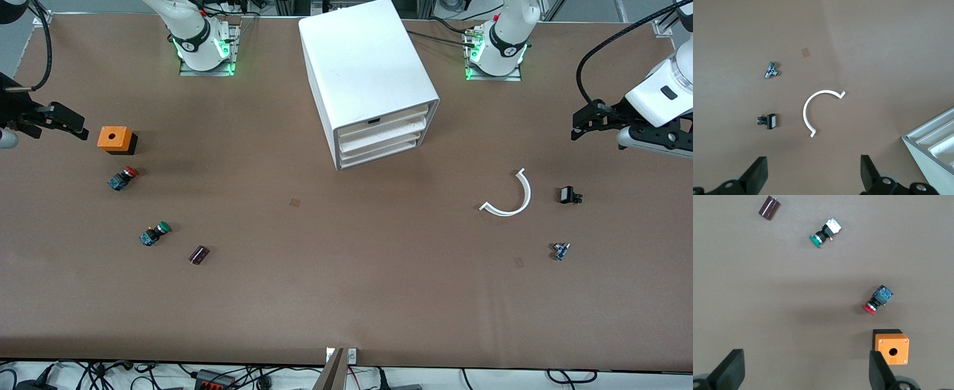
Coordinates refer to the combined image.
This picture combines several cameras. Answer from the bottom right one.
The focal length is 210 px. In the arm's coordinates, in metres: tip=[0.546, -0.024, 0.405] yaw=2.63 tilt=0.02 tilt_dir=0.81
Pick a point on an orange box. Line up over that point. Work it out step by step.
Orange box: at (892, 347)
Going straight down, the gripper lands at: (817, 279)
Offset right in the picture ≈ 0.186 m
Offset up in the picture ≈ -0.167 m
Picture right, in the arm's axes = (cos(yaw), sin(yaw)) = (cos(2.63), sin(2.63)) = (-0.872, 0.490)
Picture up, in the arm's axes = (-sin(yaw), cos(yaw)) = (-0.490, -0.872)
Move = offset right × picture right + offset up × picture up = 0.186 × (-0.872, 0.490) + (-0.167) × (-0.490, -0.872) = (-0.080, 0.237) m
Goal = tip + move = (0.546, -0.024) + (-0.080, 0.237) = (0.466, 0.213) m
Length of the move = √((-0.080)² + 0.237²) = 0.250 m
Lined up before moving (within 0.02 m)? 0.250 ≥ 0.02, so no
